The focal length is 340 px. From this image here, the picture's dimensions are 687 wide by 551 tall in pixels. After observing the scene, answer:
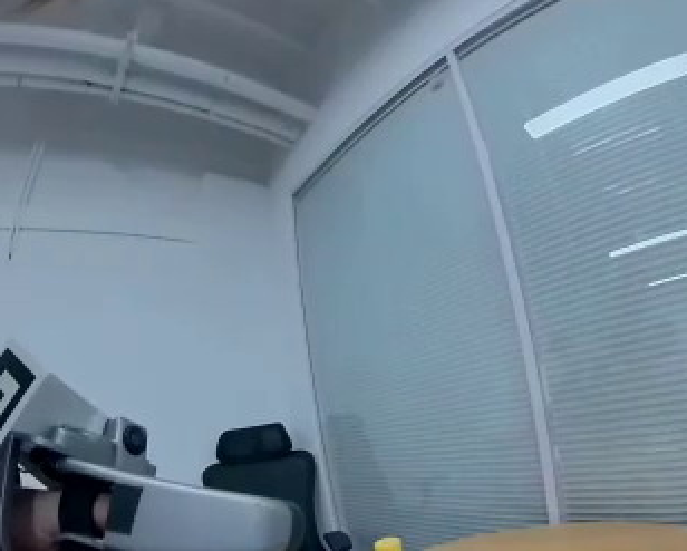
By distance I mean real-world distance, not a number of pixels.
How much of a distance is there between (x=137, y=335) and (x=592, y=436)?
1.840 meters

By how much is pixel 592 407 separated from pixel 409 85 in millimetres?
1395

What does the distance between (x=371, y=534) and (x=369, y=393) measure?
628 mm

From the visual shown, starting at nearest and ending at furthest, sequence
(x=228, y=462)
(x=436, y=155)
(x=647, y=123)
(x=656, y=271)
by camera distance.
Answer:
(x=656, y=271), (x=647, y=123), (x=436, y=155), (x=228, y=462)

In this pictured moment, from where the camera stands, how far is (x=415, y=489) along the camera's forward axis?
1005 mm

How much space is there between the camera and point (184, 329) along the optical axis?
1.680 m

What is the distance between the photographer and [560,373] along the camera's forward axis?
2.333 feet

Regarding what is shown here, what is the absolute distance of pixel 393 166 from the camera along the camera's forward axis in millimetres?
1406

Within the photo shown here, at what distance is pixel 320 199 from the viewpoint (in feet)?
5.978

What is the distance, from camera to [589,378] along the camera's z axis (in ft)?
2.130

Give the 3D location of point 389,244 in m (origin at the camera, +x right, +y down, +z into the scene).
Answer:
(0.171, -0.123, 1.336)

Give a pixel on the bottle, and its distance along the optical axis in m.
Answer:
[386,547], 0.372 m

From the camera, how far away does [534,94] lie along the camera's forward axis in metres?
0.954

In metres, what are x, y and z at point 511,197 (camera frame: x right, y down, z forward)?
(0.473, -0.253, 0.945)

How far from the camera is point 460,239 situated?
3.502ft

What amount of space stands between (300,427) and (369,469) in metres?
0.548

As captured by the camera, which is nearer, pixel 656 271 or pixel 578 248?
pixel 656 271

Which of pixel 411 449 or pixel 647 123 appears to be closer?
pixel 647 123
